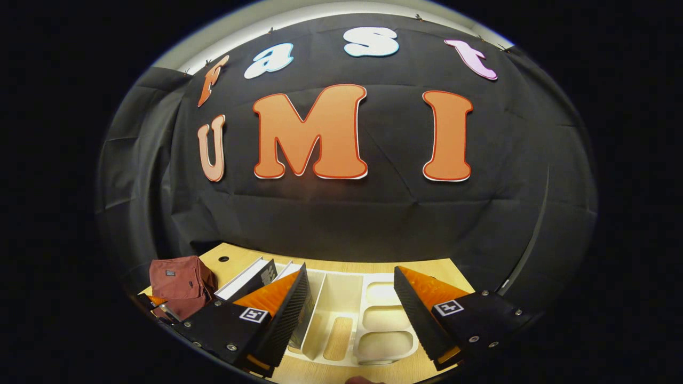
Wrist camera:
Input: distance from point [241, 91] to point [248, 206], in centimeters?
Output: About 51.5 centimetres apart.
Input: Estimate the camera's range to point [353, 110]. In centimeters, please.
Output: Looks like 39.8 centimetres.
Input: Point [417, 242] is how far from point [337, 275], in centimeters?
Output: Somewhere around 34.6 centimetres.
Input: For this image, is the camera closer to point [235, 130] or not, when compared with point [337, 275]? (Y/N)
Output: N
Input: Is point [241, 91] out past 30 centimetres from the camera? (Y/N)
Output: Y
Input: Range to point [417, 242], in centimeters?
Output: 53.2 centimetres or so.
